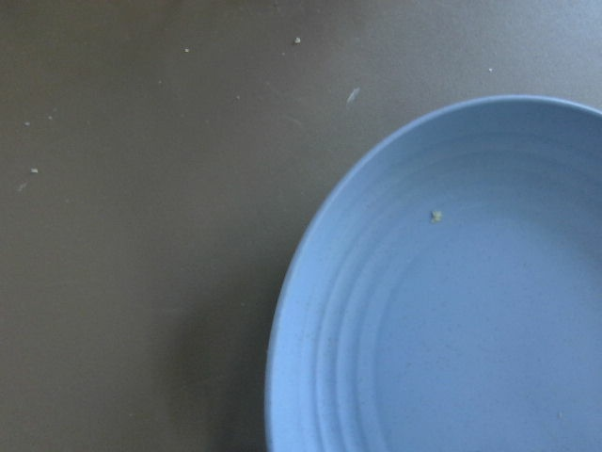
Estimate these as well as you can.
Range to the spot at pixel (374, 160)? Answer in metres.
0.159 metres
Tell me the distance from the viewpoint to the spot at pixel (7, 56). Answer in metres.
0.172 metres
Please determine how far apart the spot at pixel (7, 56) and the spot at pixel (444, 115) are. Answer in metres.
0.173 metres
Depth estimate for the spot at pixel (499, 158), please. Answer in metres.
0.190 metres
